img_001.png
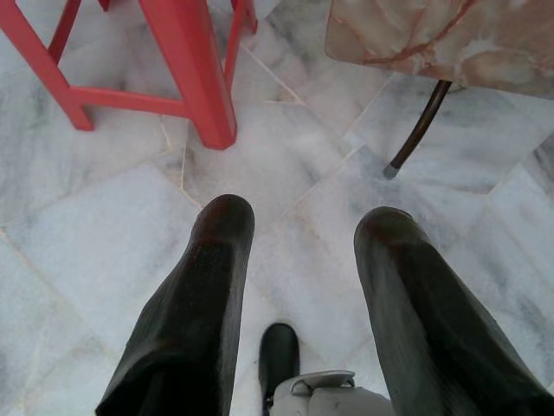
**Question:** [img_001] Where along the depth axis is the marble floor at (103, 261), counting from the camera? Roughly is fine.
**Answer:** The depth is 0.66 meters.

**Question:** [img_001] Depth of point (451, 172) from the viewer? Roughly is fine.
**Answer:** 0.74 meters from the camera.

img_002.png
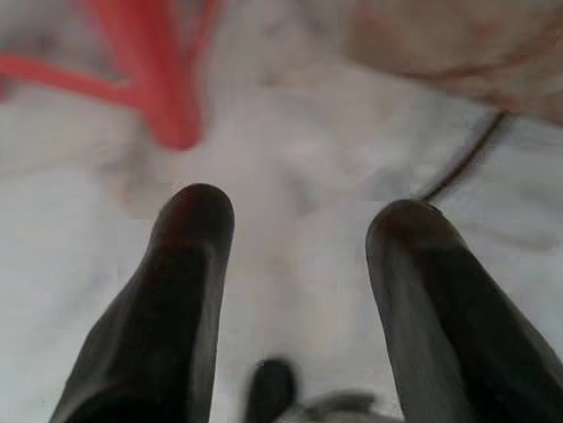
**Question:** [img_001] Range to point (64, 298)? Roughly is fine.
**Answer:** Its depth is about 0.64 meters.

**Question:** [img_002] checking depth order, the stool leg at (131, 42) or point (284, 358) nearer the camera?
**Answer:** The stool leg at (131, 42) is nearer.

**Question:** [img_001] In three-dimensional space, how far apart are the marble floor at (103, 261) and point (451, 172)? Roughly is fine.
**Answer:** 0.72 meters

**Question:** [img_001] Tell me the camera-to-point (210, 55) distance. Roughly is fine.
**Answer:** Point (210, 55) sits about 0.52 meters away.

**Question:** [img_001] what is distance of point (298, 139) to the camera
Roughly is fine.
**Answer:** It's roughly 0.74 meters from the lens.

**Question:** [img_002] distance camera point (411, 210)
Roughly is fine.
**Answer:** Its depth is about 0.10 meters.

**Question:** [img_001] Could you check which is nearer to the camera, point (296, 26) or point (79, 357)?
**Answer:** Point (79, 357) is nearer the lens.

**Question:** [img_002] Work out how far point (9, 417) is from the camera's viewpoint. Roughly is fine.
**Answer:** Close to 0.58 meters.

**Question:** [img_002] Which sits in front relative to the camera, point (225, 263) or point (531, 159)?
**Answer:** Point (225, 263) is nearer the lens.

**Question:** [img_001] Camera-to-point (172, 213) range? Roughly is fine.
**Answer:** The depth is 0.69 meters.

